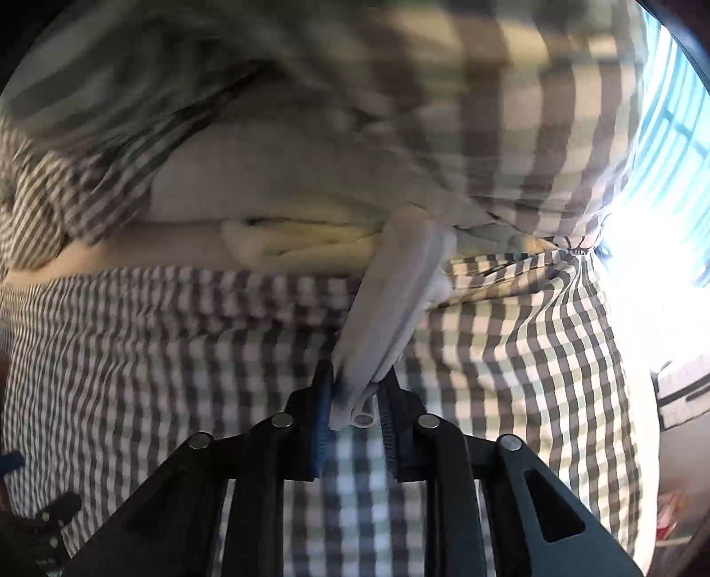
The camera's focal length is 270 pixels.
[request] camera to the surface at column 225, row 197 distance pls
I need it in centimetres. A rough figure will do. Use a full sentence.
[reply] The distance between the lens and the surface at column 225, row 197 is 16cm.
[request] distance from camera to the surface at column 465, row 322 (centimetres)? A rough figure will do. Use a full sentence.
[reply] In this image, the depth of the surface at column 465, row 322 is roughly 15cm.
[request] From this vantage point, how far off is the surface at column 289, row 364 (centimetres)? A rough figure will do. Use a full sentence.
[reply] The distance from the camera to the surface at column 289, row 364 is 14cm.
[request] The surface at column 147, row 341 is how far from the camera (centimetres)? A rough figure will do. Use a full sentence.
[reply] The depth of the surface at column 147, row 341 is 15cm.
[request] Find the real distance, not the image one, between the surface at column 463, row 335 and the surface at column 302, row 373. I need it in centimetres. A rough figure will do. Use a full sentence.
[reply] Measured point to point, the surface at column 463, row 335 and the surface at column 302, row 373 are 9cm apart.
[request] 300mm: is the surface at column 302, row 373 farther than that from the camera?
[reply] no
